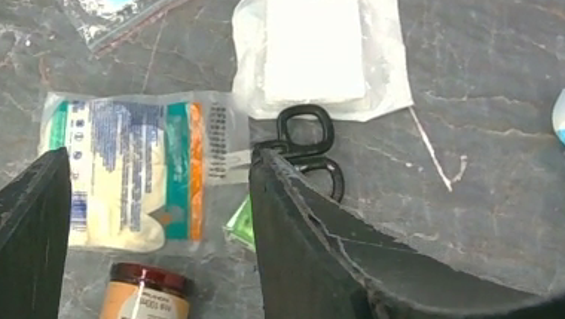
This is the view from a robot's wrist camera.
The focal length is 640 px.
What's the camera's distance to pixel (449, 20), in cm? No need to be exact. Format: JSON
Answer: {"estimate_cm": 45}
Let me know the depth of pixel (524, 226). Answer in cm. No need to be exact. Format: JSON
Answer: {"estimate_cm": 41}
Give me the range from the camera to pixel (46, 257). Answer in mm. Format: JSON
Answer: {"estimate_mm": 111}
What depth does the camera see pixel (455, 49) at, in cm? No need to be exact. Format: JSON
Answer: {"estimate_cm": 44}
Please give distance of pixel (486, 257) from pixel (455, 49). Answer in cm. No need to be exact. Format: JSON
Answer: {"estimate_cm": 13}
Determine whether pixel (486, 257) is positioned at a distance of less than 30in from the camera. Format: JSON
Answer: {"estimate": true}
